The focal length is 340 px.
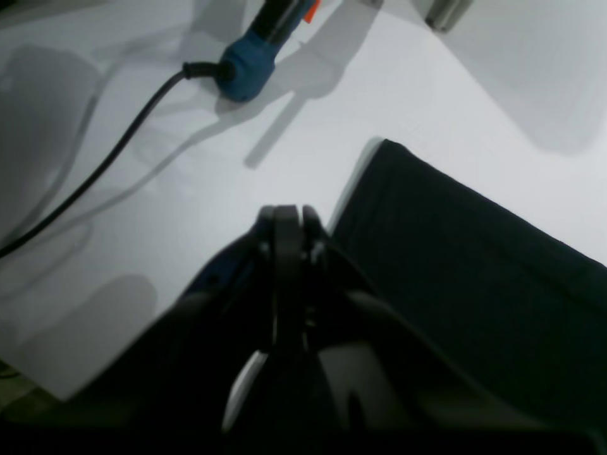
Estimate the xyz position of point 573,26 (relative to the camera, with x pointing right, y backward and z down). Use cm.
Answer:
(27.9, -37.0, -20.9)

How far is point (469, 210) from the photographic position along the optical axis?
12.28 inches

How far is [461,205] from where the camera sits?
31.2cm

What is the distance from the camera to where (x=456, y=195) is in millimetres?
313

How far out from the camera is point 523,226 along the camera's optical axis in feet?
1.039

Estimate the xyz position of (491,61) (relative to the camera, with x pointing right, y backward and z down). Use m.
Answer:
(0.184, -0.349, -0.163)

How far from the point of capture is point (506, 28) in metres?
0.355

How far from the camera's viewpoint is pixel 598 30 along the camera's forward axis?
374 mm

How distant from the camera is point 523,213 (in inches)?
12.56

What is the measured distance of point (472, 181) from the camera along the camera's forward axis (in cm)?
32.0
